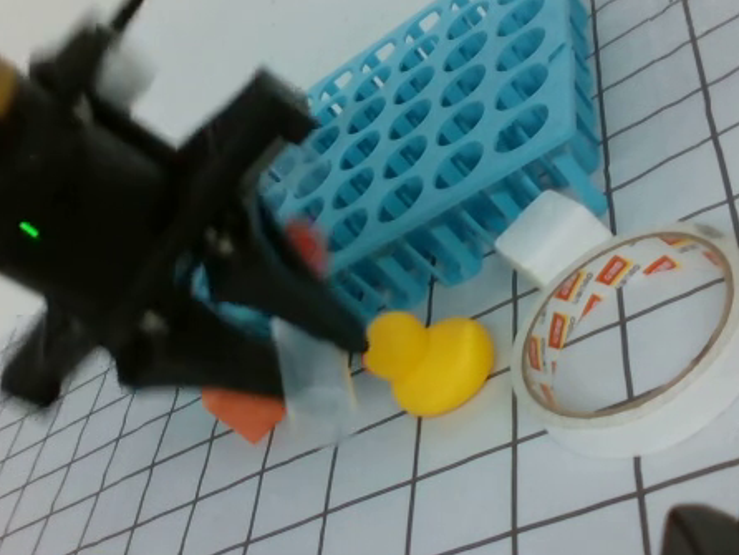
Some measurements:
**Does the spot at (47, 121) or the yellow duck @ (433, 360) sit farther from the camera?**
the yellow duck @ (433, 360)

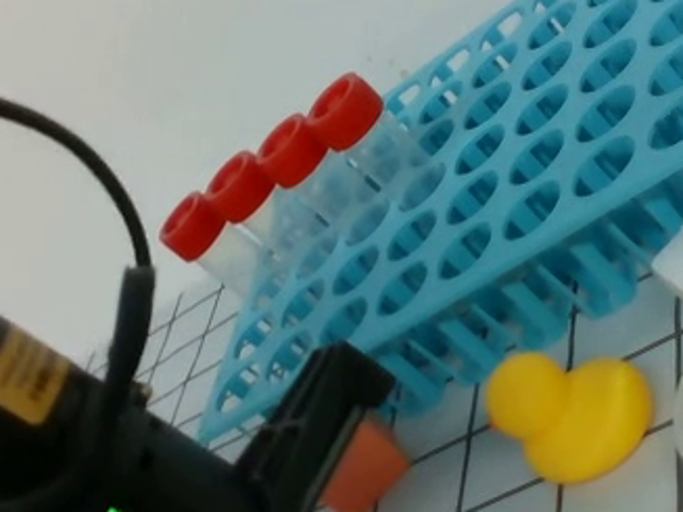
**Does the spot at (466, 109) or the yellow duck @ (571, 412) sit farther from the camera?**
the spot at (466, 109)

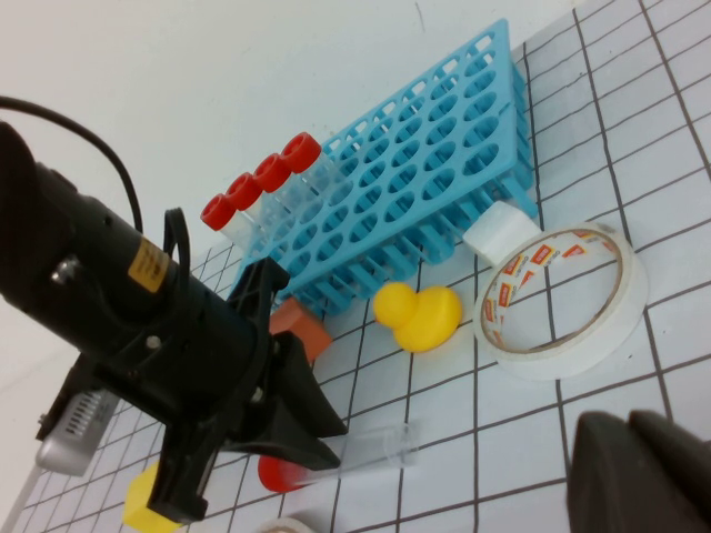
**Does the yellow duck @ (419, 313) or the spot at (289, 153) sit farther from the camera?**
the spot at (289, 153)

